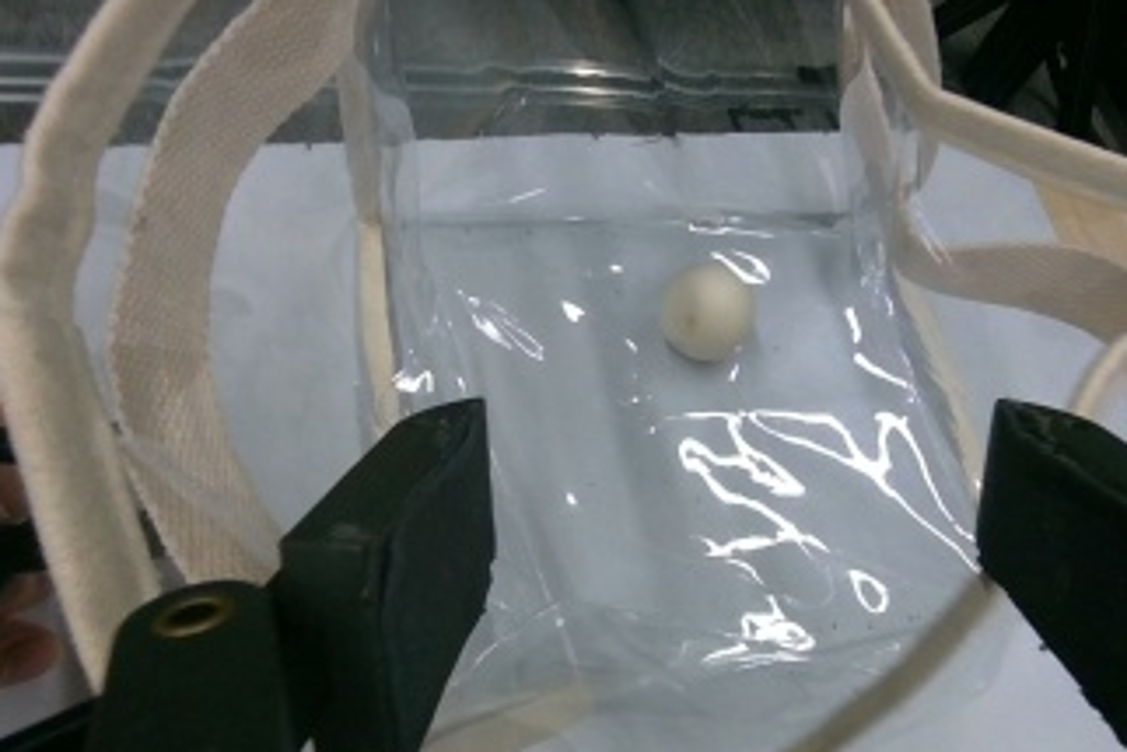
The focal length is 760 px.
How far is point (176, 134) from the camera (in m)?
0.15
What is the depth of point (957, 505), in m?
0.33
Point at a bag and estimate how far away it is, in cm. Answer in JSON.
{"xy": [635, 508], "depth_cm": 29.6}
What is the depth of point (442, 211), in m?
0.33
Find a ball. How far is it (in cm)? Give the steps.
Location: (705, 313)
Opposite edges: (663, 311), (754, 311)
Apparent size = 754 - 663 = 91 px
Actual size ≈ 4.2 cm
Depth = focal length * actual size / apparent size = 760 * 4.2 / 91 = 35.1 cm
